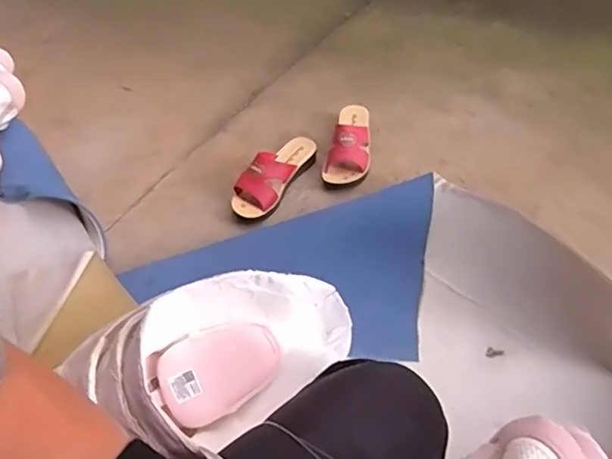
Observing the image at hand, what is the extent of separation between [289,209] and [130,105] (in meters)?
0.492

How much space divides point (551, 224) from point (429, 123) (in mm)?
332

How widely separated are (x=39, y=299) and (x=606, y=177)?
106.4 cm

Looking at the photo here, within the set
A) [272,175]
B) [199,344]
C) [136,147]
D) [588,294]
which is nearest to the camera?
[199,344]

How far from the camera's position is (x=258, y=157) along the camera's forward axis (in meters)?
1.027

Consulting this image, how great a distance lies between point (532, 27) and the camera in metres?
1.339

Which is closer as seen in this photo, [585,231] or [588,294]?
[588,294]

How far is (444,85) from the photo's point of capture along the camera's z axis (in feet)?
4.058

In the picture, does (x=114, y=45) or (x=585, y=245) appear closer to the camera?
(x=585, y=245)

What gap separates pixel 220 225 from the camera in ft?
3.351

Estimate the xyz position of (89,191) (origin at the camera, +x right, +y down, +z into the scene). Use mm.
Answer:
(-434, -77, 1094)

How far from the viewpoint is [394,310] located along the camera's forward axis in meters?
0.887

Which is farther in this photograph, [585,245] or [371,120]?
[371,120]

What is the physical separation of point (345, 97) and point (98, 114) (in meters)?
0.561

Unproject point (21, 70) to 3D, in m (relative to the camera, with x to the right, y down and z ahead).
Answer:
(-0.693, -0.387, 1.328)

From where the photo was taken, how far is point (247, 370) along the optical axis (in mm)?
524

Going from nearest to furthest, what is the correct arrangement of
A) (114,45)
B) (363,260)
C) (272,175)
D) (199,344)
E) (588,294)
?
(199,344) < (588,294) < (363,260) < (272,175) < (114,45)

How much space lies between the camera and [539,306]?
0.824 m

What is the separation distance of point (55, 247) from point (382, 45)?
891 millimetres

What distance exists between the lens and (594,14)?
4.384 feet

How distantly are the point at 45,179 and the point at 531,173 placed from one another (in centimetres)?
93.3

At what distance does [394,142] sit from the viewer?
1133 mm

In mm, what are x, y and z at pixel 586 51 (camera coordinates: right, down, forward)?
(649, -413, 1260)
